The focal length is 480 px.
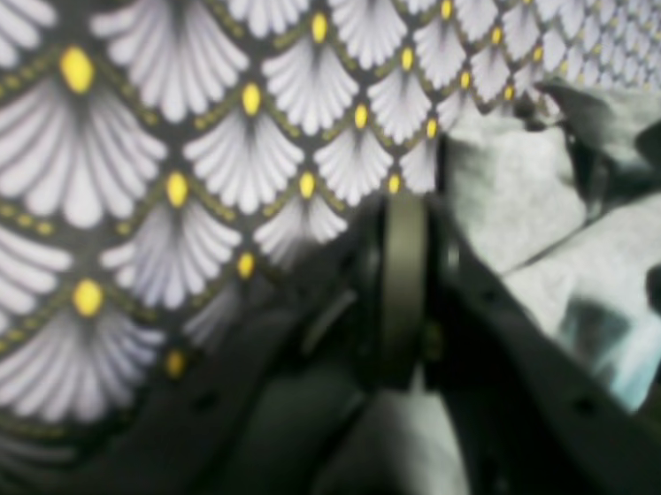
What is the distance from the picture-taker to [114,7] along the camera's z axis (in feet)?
0.30

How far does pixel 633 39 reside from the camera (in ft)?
1.08

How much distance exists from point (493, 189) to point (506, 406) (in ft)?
0.36

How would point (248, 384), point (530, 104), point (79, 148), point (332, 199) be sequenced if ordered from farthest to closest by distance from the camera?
point (530, 104) > point (332, 199) > point (79, 148) > point (248, 384)

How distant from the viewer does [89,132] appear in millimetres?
94

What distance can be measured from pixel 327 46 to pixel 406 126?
4.2cm

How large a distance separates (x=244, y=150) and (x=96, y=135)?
0.03 metres

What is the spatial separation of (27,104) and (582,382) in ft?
0.32

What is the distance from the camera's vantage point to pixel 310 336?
0.267 ft

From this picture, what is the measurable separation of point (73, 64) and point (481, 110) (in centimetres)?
15.2

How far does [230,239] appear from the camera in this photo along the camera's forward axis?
0.12m

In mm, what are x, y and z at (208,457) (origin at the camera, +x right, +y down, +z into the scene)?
(-14, 25, 58)

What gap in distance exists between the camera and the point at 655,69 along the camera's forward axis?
39.4cm

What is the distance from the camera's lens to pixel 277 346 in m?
0.08

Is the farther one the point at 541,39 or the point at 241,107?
the point at 541,39

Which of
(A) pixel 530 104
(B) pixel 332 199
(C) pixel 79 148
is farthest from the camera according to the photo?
(A) pixel 530 104

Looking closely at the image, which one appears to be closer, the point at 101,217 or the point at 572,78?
the point at 101,217

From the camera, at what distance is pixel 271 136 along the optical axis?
122mm

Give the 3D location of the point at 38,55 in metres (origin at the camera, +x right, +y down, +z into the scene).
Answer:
(-0.048, -0.032, 0.087)

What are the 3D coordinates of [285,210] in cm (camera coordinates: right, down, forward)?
(-1.1, -1.0, 13.0)

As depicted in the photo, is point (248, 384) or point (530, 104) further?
point (530, 104)

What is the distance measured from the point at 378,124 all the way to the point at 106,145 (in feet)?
0.26

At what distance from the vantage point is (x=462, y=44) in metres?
0.17
